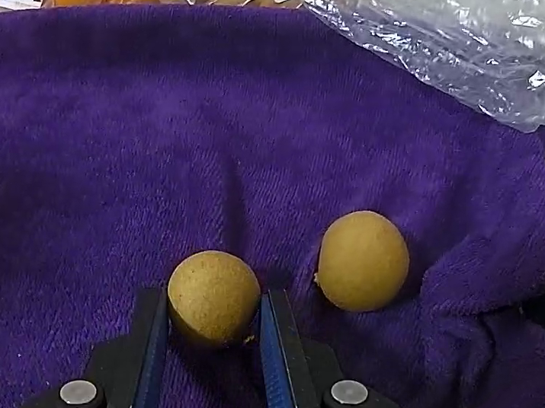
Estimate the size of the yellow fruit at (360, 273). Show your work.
Physical size ~ 2.8 cm
Endpoints: (354, 311), (372, 211)
Size in pixels = sqrt((372 - 354)**2 + (311 - 211)**2) = 102 px
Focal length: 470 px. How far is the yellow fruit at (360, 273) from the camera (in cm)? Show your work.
Distance = focal length * physical size / size in pixels = 470 * 2.8 / 102 = 12.9 cm
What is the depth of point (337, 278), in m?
0.123
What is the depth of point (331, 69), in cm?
18.4
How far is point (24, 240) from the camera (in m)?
0.160
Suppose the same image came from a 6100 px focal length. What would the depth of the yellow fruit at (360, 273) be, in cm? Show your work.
Distance = focal length * physical size / size in pixels = 6100 * 2.8 / 102 = 167.5 cm
